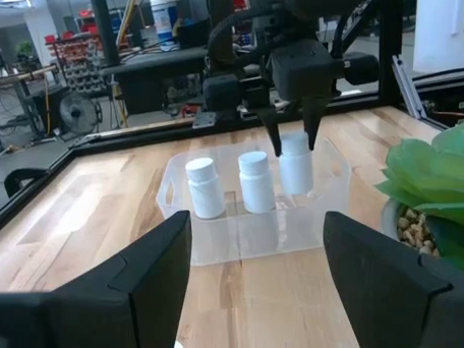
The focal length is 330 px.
The approach depth from the fingertips to the plant pot located at (394, 207) is about 3 inches.
Ignoring sideways offset, the white cap located at (294, 139) is ahead of the fingertips along the tool axis by 11 inches.
Horizontally, the plant pot located at (394, 207) is offset from the gripper to the right.
Measured at the fingertips, my distance to the bottle located at (256, 179) is 12 inches.
